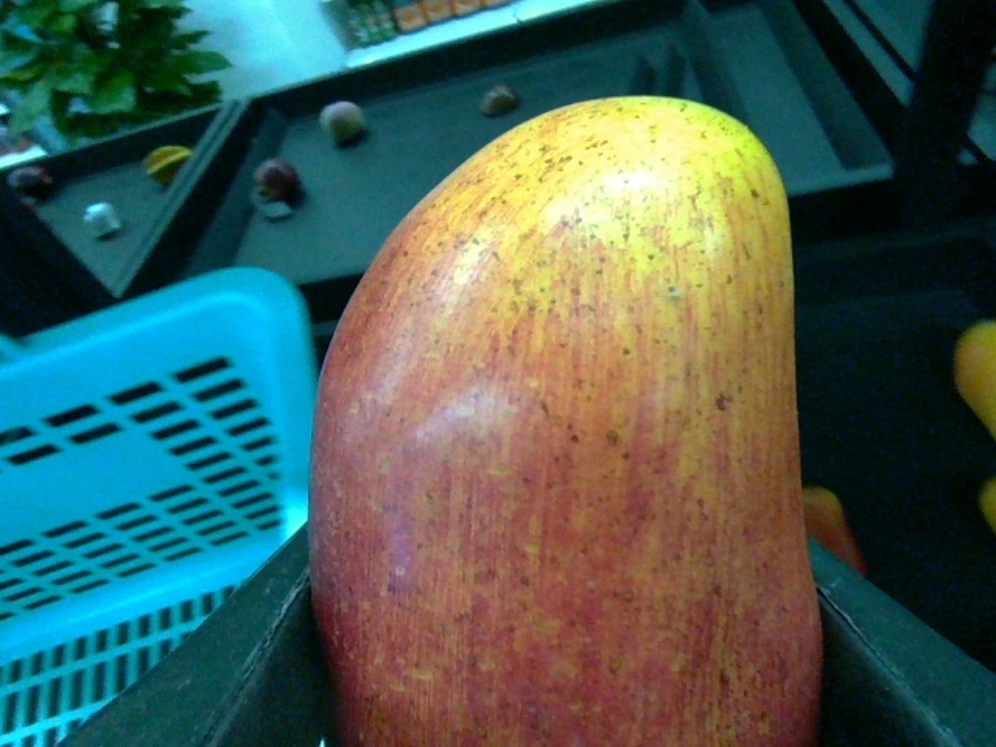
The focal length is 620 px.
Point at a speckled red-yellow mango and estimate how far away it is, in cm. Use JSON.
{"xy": [561, 391], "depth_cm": 5.9}
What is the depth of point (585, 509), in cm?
5.9
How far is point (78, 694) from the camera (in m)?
0.354
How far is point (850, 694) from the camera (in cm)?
7.1
